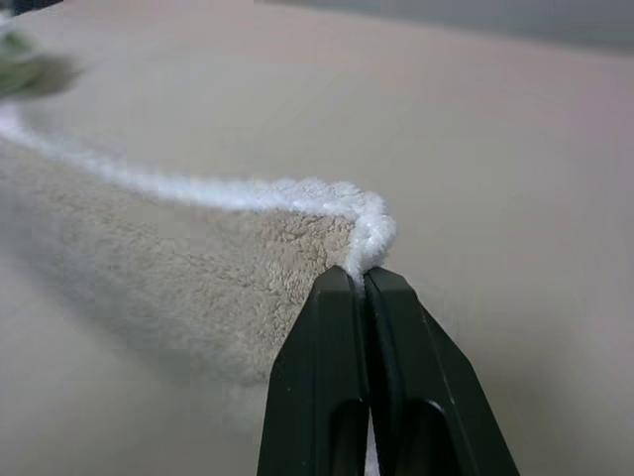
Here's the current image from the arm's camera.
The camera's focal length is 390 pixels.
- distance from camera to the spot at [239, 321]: 11.3 cm
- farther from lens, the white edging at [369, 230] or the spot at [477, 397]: the white edging at [369, 230]
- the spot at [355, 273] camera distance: 8.9 cm
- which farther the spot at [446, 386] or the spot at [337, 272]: the spot at [337, 272]
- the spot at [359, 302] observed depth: 7.9 cm
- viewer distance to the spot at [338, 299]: 7.5 cm
